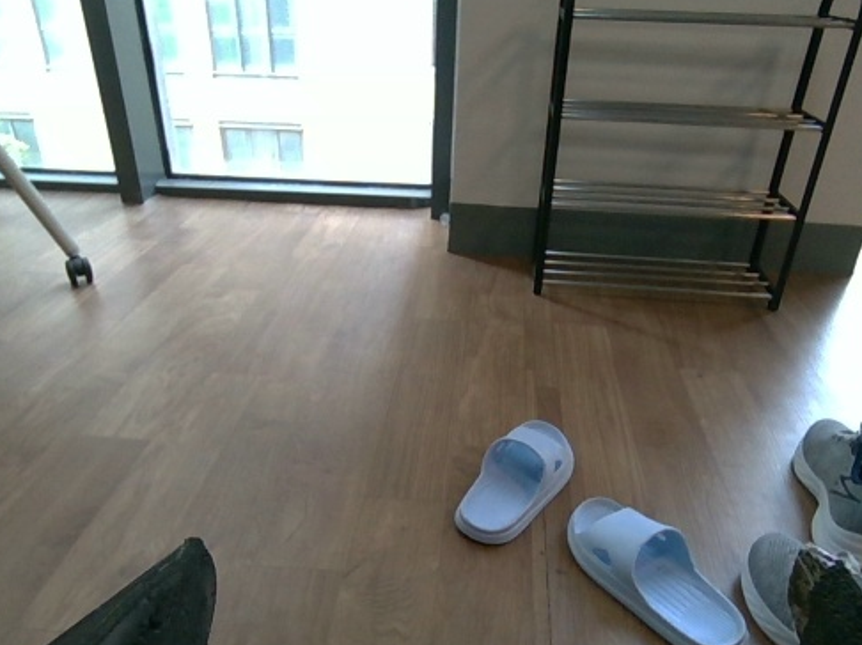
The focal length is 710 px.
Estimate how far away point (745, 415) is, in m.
1.027
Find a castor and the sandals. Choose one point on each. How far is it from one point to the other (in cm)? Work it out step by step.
Castor: at (77, 268), depth ≈ 148.9 cm
Sandals: at (657, 576), depth ≈ 72.1 cm
Gap in the image plane ≈ 109.0 cm
Depth gap = 148.9 - 72.1 = 76.8 cm
Straight-line distance = √(gap in the image plane² + depth gap²) = √(109.0² + 76.8²) = 133.3 cm
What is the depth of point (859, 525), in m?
0.748
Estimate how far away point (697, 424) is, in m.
1.010
